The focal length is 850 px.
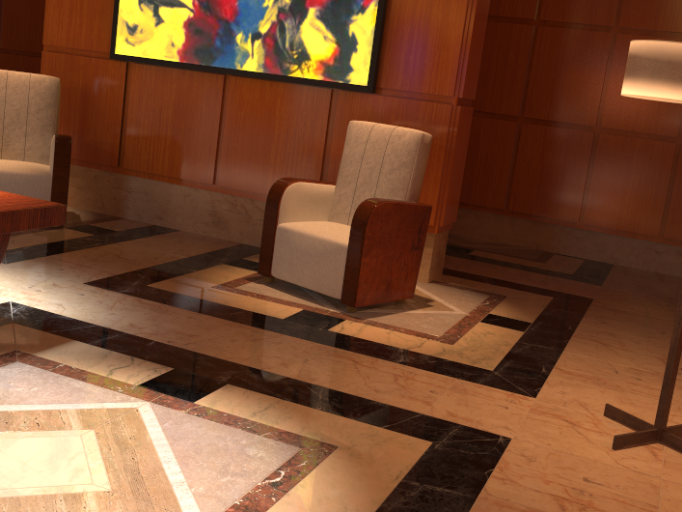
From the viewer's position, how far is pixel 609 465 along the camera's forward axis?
295 centimetres

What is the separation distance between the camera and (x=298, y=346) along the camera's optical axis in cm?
379

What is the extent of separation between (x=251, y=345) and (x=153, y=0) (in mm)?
3112

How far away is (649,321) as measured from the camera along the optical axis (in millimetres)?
5203

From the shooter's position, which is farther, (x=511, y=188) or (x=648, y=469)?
(x=511, y=188)

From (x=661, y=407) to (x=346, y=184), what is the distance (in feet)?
7.53

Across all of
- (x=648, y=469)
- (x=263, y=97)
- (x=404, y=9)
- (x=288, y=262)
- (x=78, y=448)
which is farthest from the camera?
(x=263, y=97)

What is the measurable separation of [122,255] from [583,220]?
154 inches

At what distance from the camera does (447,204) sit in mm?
5336

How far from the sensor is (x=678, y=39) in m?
6.65

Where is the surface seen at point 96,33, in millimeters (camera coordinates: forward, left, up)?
(6067, 1756, 1600)

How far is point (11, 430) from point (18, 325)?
1.06 m

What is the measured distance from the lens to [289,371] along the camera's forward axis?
11.3ft

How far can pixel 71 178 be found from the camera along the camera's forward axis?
636 cm

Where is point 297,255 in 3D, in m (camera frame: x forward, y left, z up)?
(4.64, 0.24, 0.00)

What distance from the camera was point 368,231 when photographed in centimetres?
435

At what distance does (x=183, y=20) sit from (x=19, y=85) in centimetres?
119

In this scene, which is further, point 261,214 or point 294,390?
point 261,214

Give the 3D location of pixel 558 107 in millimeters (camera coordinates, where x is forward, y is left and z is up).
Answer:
(7057, -1792, 1224)

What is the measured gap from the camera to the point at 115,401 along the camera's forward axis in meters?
2.91

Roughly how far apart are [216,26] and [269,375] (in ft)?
10.0

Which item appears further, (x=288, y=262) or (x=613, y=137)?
(x=613, y=137)

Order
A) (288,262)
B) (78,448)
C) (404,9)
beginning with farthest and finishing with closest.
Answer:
1. (404,9)
2. (288,262)
3. (78,448)
